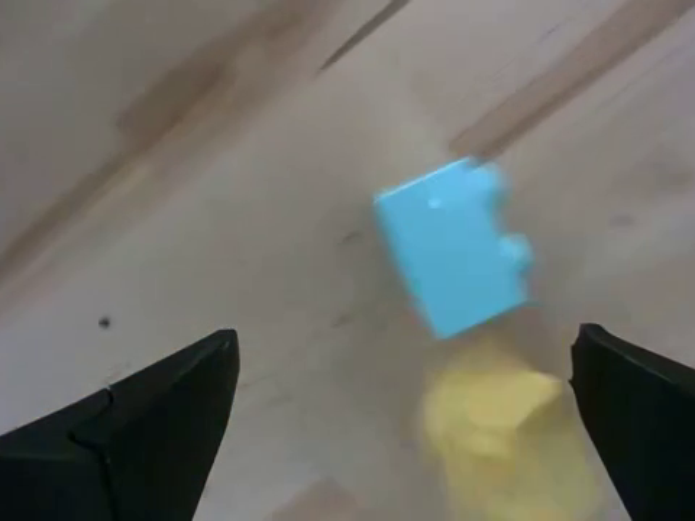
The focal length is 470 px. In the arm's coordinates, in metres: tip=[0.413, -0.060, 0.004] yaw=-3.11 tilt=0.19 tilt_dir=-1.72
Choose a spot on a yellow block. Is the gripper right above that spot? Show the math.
Yellow block: pixel (487, 414)
Spot straight below the gripper: (392, 323)
Error right in the picture ≈ 0.027 m
Error up in the picture ≈ -0.027 m
Picture right, in the arm's axes = (cos(yaw), sin(yaw)) = (cos(-3.11), sin(-3.11)) = (-1.000, -0.032)
Picture up, in the arm's axes = (-sin(yaw), cos(yaw)) = (0.032, -1.000)
Move = error right × picture right + error up × picture up = 0.027 × (-1.000, -0.032) + (-0.027) × (0.032, -1.000) = (-0.028, 0.026) m
Target = tip + move = (0.413, -0.060) + (-0.028, 0.026) = (0.385, -0.034) m
Length of the move = √((-0.028)² + 0.026²) = 0.038 m
Lined up (within 0.02 m)? 0.038 ≥ 0.02, so no
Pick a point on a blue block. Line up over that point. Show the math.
Blue block: pixel (455, 246)
Spot straight below the gripper: (392, 323)
Error right in the picture ≈ 0.009 m
Error up in the picture ≈ 0.025 m
Picture right, in the arm's axes = (cos(yaw), sin(yaw)) = (cos(-3.11), sin(-3.11)) = (-1.000, -0.032)
Picture up, in the arm's axes = (-sin(yaw), cos(yaw)) = (0.032, -1.000)
Move = error right × picture right + error up × picture up = 0.009 × (-1.000, -0.032) + 0.025 × (0.032, -1.000) = (-0.008, -0.025) m
Target = tip + move = (0.413, -0.060) + (-0.008, -0.025) = (0.405, -0.085) m
Length of the move = √((-0.008)² + (-0.025)²) = 0.026 m
Lined up already (within 0.02 m)? 0.026 ≥ 0.02, so no
